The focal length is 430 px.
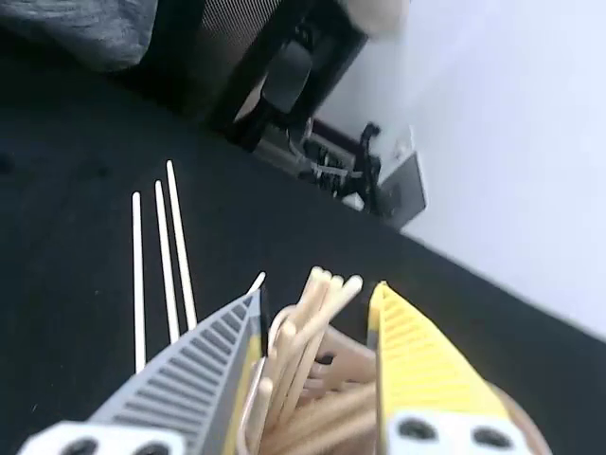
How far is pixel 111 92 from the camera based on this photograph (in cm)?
44.2

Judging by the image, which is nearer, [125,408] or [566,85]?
[125,408]

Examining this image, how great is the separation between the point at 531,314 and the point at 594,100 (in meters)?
0.54

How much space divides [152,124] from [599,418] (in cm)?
69.3

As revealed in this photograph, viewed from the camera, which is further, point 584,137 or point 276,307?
point 584,137

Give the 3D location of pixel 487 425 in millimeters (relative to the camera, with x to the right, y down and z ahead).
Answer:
(33, 34, 73)

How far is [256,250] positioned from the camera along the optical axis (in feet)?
1.40

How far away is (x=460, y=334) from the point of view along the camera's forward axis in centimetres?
52.5

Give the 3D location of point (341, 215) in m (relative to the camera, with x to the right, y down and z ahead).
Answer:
(0.059, -0.008, 0.521)

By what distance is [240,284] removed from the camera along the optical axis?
1.295ft

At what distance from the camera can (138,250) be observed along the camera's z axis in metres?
0.36

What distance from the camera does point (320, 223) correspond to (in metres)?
0.49

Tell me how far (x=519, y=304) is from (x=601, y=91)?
1.832 feet

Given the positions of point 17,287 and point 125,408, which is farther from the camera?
point 17,287

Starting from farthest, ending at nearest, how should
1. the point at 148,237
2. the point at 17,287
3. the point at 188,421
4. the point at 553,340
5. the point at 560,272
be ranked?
the point at 560,272 → the point at 553,340 → the point at 148,237 → the point at 17,287 → the point at 188,421

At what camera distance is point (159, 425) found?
7.7cm

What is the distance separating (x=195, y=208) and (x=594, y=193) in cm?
81.1

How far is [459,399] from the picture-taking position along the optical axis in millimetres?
82

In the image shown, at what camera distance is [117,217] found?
368 mm

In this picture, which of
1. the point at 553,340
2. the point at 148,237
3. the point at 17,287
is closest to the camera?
the point at 17,287

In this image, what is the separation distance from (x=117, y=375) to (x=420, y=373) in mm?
268

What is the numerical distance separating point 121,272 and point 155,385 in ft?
0.92

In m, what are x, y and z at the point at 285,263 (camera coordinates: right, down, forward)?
(-0.007, 0.043, 0.437)
